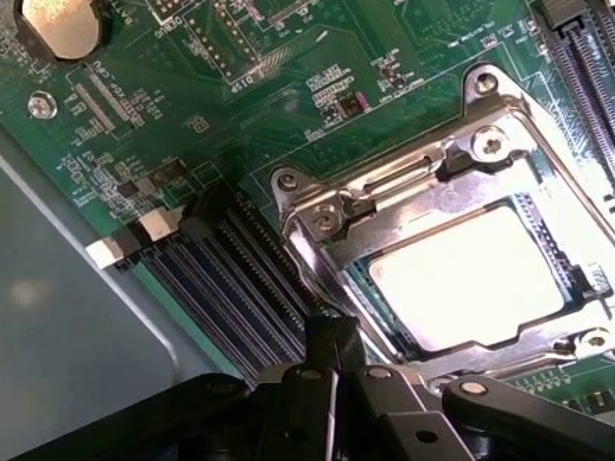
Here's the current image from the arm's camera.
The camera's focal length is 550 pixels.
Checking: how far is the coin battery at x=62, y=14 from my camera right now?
13.2 cm.
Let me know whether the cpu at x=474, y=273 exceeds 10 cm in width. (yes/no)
No.
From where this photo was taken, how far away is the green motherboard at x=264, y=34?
13.2 cm.
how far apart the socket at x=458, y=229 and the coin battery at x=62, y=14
11.1 cm.
